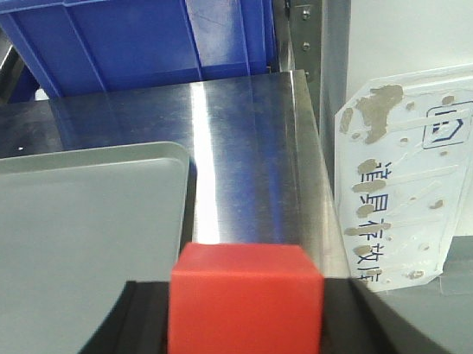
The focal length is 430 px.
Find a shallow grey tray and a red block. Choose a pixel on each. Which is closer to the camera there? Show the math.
Shallow grey tray: at (63, 226), depth ≈ 39.8 cm
Red block: at (246, 319), depth ≈ 9.5 cm
Depths: 9.5 < 39.8
Closer to the camera: red block
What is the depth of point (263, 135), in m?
0.463
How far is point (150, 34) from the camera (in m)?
0.530
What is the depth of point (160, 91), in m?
0.557
